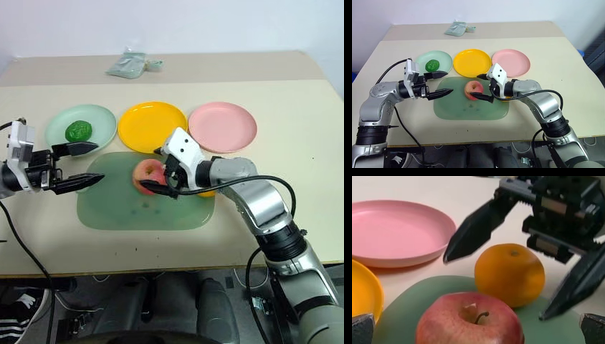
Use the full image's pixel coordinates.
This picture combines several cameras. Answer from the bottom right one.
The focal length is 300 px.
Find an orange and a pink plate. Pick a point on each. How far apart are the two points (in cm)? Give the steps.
Orange: pixel (509, 274), depth ≈ 28.7 cm
Pink plate: pixel (385, 233), depth ≈ 43.4 cm
Difference across the image ≈ 16.6 cm
Depth difference = 43.4 - 28.7 = 14.7 cm
Straight-line distance = sqrt(difference across the image^2 + depth difference^2) = sqrt(16.6^2 + 14.7^2) = 22.2 cm
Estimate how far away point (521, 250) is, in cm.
30.6
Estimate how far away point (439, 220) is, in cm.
46.3
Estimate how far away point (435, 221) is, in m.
0.466
